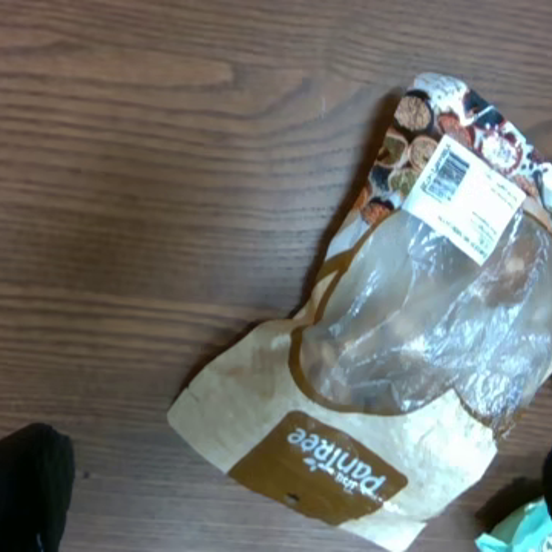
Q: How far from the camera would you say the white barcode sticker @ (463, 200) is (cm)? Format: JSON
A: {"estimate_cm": 22.1}
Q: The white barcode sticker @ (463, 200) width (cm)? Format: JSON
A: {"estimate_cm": 4.6}
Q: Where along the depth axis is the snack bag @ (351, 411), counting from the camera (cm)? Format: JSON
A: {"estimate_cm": 22.4}
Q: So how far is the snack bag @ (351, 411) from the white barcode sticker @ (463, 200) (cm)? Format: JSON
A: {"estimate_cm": 10.7}
